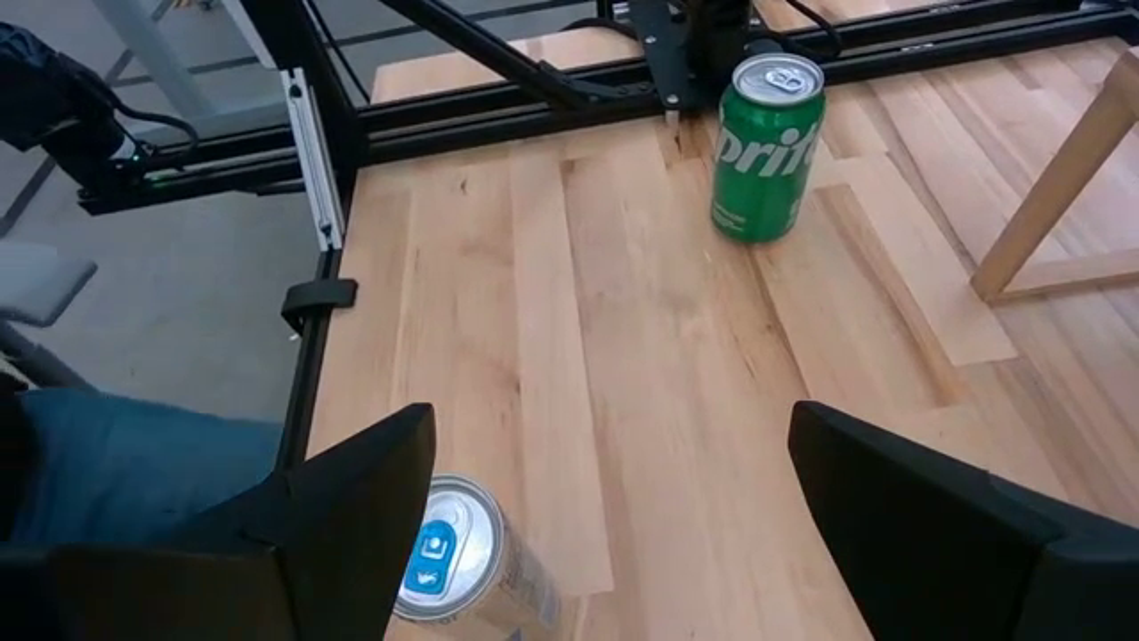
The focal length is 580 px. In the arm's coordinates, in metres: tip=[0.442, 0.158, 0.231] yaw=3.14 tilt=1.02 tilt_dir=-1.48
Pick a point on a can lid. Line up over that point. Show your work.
Can lid: at (776, 79)
Going straight down, the gripper lands at: (656, 640)
Error right in the picture ≈ 0.106 m
Error up in the picture ≈ 0.287 m
Picture right, in the arm's axes = (cos(yaw), sin(yaw)) = (cos(3.14), sin(3.14)) = (-1.000, 0.002)
Picture up, in the arm's axes = (-sin(yaw), cos(yaw)) = (-0.002, -1.000)
Move = error right * picture right + error up * picture up = 0.106 * (-1.000, 0.002) + 0.287 * (-0.002, -1.000) = (-0.107, -0.287) m
Goal = tip + move = (0.442, 0.158) + (-0.107, -0.287) = (0.335, -0.129) m
Length of the move = sqrt((-0.107)^2 + (-0.287)^2) = 0.306 m
Lined up before the move (within 0.02 m)? 0.306 >= 0.02, so no
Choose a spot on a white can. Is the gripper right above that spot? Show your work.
White can: at (476, 588)
Going straight down, the gripper lands at: (656, 640)
Error right in the picture ≈ -0.059 m
Error up in the picture ≈ -0.003 m
Picture right, in the arm's axes = (cos(yaw), sin(yaw)) = (cos(3.14), sin(3.14)) = (-1.000, 0.002)
Picture up, in the arm's axes = (-sin(yaw), cos(yaw)) = (-0.002, -1.000)
Move = error right * picture right + error up * picture up = -0.059 * (-1.000, 0.002) + (-0.003) * (-0.002, -1.000) = (0.059, 0.003) m
Goal = tip + move = (0.442, 0.158) + (0.059, 0.003) = (0.501, 0.161) m
Length of the move = sqrt(0.059^2 + 0.003^2) = 0.059 m
Lined up (within 0.02 m)? 0.059 >= 0.02, so no
